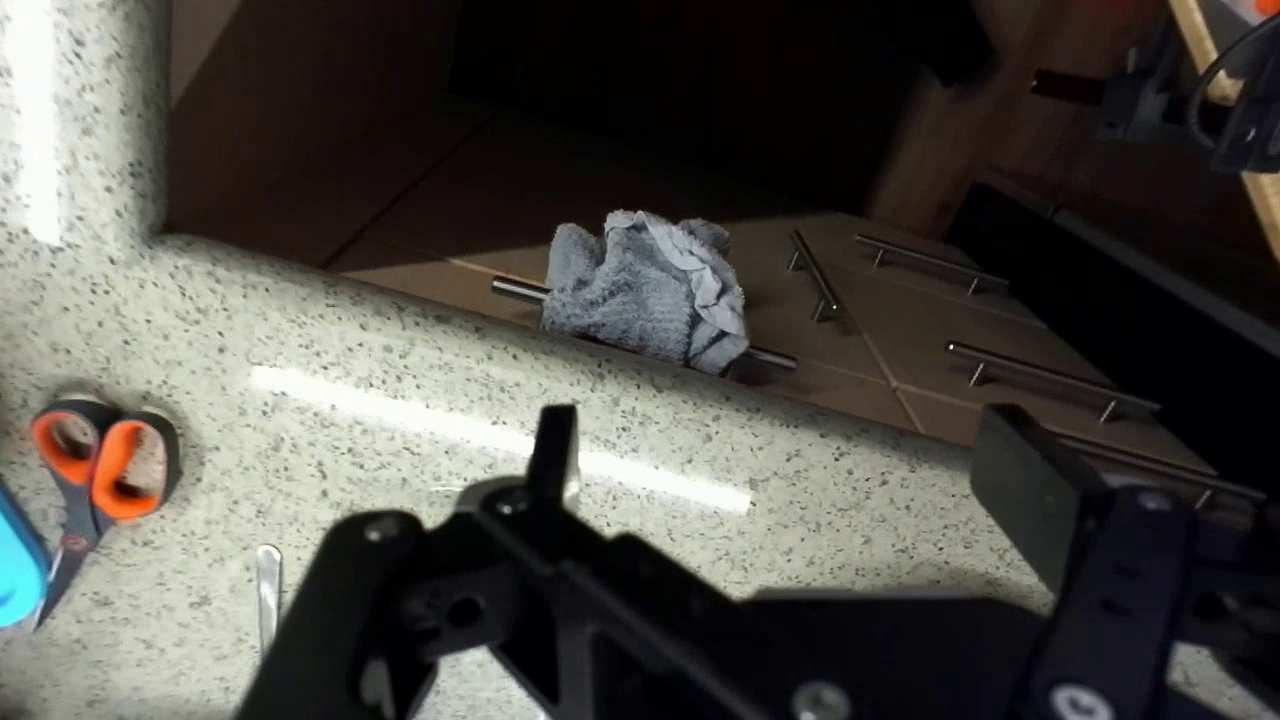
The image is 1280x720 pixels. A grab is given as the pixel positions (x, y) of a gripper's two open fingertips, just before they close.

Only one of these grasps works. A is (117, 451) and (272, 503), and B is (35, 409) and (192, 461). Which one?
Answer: B

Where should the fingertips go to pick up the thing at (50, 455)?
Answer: [[37, 457], [197, 488]]

